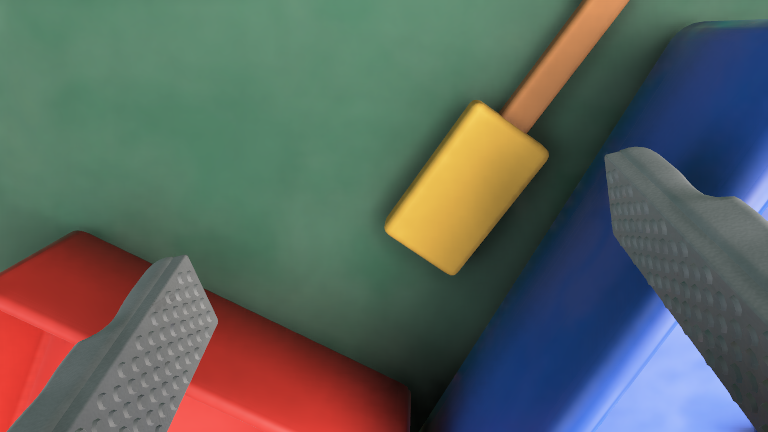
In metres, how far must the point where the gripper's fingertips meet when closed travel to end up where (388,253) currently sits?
0.091

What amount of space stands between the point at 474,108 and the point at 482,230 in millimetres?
45

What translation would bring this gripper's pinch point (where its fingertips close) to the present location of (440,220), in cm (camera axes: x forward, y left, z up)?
(7.1, -1.8, 0.5)

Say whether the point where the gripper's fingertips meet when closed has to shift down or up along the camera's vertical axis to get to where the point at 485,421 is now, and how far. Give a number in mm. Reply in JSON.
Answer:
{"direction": "down", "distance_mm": 62}

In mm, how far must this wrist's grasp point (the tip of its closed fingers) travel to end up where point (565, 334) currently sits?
63

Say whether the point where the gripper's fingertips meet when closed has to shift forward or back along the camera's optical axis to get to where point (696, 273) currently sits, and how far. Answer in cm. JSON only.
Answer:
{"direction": "back", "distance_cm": 5.2}

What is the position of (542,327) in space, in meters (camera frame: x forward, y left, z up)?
(0.188, -0.051, -0.036)

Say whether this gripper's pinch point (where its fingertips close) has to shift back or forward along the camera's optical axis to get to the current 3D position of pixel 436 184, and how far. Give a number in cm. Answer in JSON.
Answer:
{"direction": "forward", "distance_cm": 6.7}

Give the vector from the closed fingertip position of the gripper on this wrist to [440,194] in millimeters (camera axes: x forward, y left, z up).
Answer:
(68, -18, 15)

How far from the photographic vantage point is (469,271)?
237 mm

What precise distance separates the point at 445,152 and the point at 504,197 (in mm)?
27

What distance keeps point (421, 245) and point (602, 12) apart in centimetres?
10.2

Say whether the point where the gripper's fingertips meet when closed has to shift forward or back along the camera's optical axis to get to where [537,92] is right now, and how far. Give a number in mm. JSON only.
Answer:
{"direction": "forward", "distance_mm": 59}

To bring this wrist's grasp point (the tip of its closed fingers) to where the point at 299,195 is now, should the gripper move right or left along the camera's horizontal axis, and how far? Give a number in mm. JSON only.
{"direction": "left", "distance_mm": 37}

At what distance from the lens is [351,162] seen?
0.226m

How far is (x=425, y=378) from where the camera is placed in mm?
253

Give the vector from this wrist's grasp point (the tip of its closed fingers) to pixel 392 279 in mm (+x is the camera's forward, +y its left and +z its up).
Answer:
(94, 0, -19)

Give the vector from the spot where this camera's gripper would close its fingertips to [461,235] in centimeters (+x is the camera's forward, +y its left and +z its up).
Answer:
(7.2, -2.6, 0.0)

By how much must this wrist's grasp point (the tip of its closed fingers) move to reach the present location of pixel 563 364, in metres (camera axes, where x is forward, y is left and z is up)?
(0.018, -0.047, -0.035)

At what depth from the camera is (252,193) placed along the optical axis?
0.763ft
